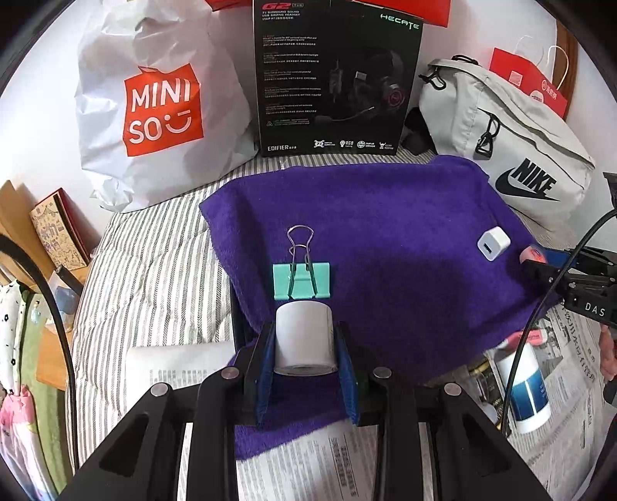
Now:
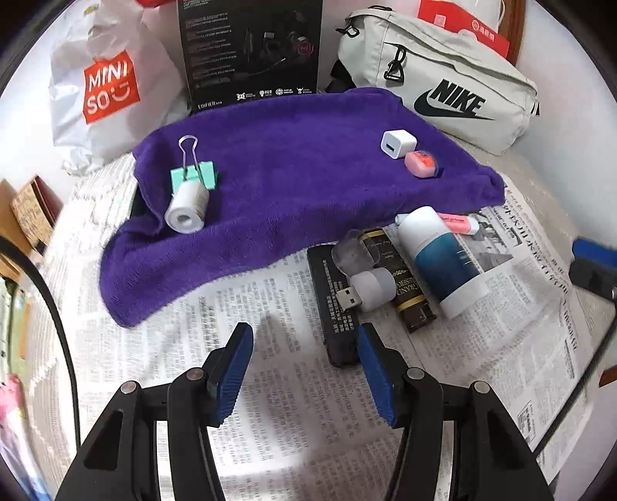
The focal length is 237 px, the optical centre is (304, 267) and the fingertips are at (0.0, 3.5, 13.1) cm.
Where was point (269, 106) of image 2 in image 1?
[366, 172]
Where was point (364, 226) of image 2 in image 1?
[478, 359]
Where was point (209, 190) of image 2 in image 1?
[326, 302]
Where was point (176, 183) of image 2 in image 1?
[280, 285]
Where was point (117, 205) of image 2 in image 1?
[180, 282]
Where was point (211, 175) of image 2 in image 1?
[326, 279]
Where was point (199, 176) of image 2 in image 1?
[312, 279]
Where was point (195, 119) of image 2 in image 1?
[281, 175]
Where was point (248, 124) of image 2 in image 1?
[344, 192]
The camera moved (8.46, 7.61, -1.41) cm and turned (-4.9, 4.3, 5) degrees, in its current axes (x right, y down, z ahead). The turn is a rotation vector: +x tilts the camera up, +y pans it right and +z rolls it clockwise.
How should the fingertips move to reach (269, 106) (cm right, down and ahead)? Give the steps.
In image 1: (366, 172)
Lens distortion: too large to triangulate
Estimated depth ≈ 24.3 cm
Right of the camera ≈ -4.4 cm
Down from the camera ≈ -20.0 cm
Offset = (right, down, depth) - fingertips = (-4.4, -20.0, 24.3) - (0.0, 3.5, 13.1) = (-4.4, -23.5, 11.2) cm
Between the fingers? no
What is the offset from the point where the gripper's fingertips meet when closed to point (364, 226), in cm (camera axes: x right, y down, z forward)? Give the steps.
In image 1: (478, 359)
Lens distortion: too large to triangulate
Estimated depth ≈ 16.4 cm
Right of the camera ≈ 4.3 cm
Down from the camera ≈ -3.0 cm
Offset = (right, down, depth) - fingertips = (4.3, -3.0, 16.4) - (0.0, 3.5, 13.1) = (4.3, -6.5, 3.3) cm
Between the fingers? no
